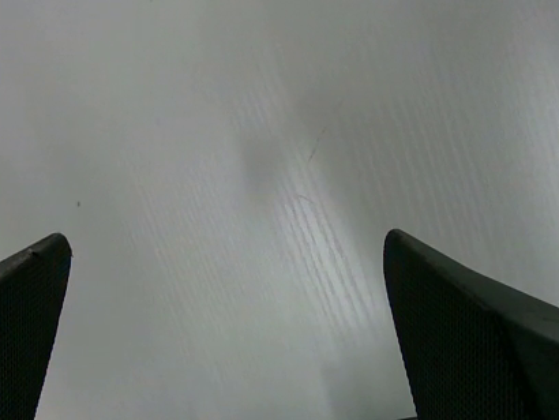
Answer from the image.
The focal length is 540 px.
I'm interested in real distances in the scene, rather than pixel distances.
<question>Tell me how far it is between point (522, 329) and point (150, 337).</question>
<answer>0.271 meters.</answer>
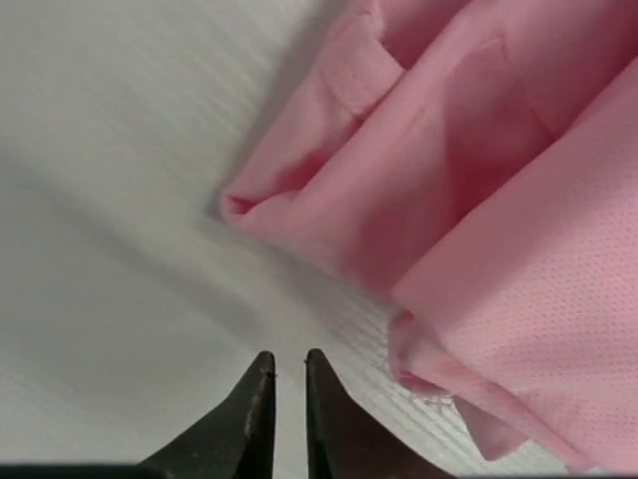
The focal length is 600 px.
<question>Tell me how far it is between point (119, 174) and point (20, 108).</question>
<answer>0.025 meters.</answer>
